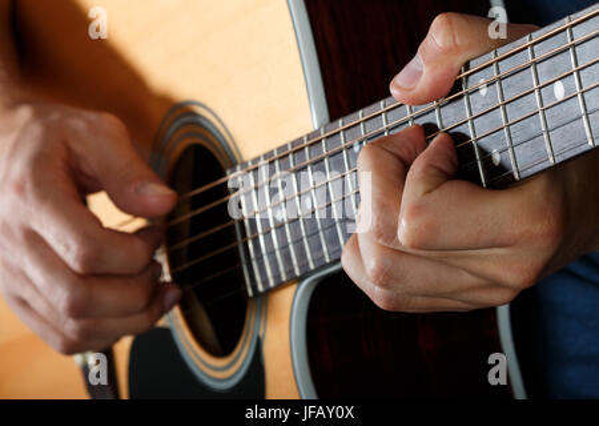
<question>Where along the depth axis is the guitar soundhole at <199, 257>, counting from the camera?</question>
<answer>47.3cm</answer>
<question>Next: overall length of the guitar soundhole at <199, 257>.</question>
<answer>10.0cm</answer>
